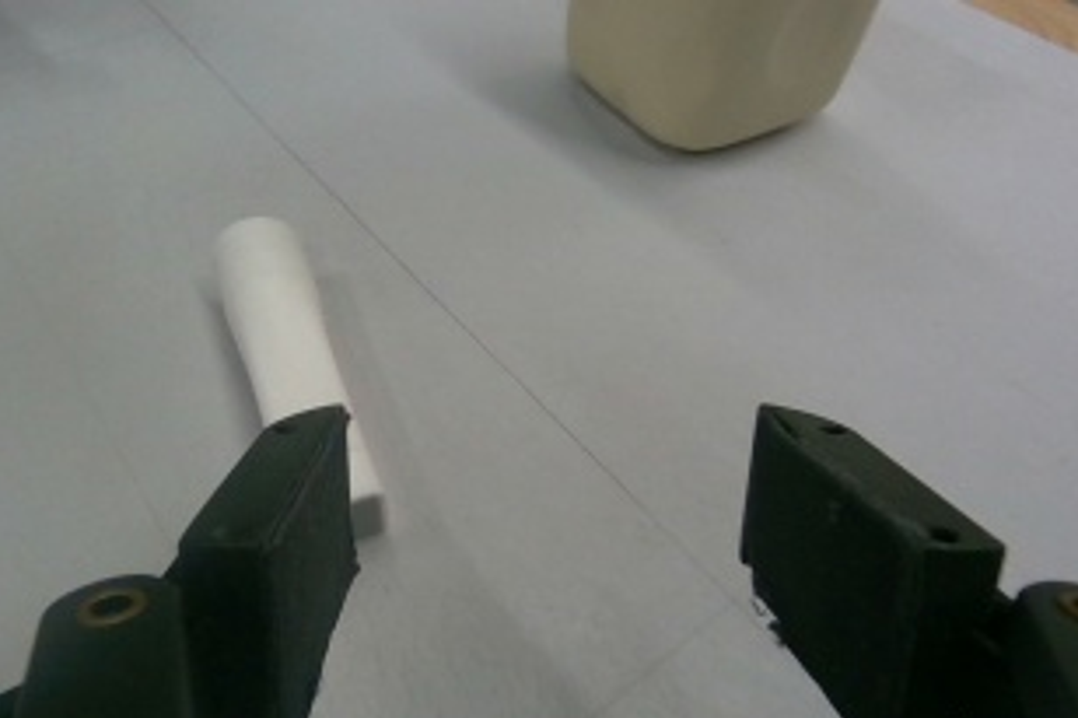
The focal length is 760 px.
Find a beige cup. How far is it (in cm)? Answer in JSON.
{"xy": [712, 68], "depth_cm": 22.7}
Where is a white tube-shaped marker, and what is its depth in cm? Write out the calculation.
Position in the image: (267, 288)
Edge pixels: (255, 394), (335, 368)
Size in pixels = √((335 - 255)² + (394 - 368)²) = 84 px
Actual size ≈ 1.9 cm
Depth = focal length · actual size / size in pixels = 760 · 1.9 / 84 = 17.2 cm
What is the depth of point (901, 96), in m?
0.29
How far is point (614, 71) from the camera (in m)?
0.26
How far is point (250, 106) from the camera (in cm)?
27.0
